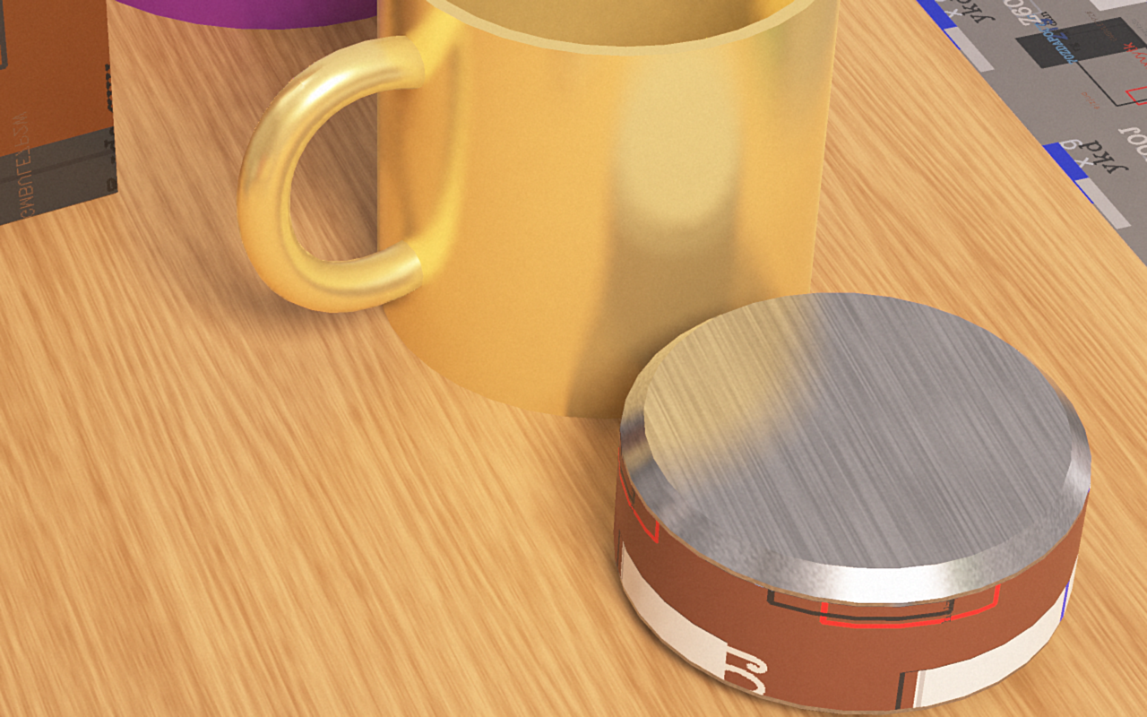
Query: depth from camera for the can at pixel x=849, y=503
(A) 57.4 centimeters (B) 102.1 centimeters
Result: A
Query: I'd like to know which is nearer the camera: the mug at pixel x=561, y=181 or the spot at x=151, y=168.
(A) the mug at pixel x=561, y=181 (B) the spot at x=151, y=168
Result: A
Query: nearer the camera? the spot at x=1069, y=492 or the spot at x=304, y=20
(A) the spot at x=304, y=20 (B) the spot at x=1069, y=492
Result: B
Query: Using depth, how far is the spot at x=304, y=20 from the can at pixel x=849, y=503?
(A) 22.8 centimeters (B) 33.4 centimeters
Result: A
